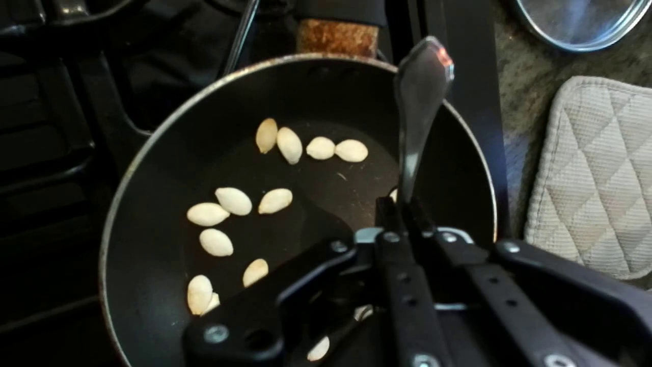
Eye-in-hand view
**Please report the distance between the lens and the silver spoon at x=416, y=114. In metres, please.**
Roughly 0.144 m from the viewpoint.

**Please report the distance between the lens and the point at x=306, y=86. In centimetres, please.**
18.4 cm from the camera.

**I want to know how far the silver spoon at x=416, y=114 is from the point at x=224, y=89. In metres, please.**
About 0.083 m, straight-line.

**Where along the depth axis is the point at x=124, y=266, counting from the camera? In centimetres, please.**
I'd say 16.5 cm.

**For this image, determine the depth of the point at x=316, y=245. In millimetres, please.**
I'd say 123 mm.

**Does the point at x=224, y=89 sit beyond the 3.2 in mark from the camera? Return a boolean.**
True

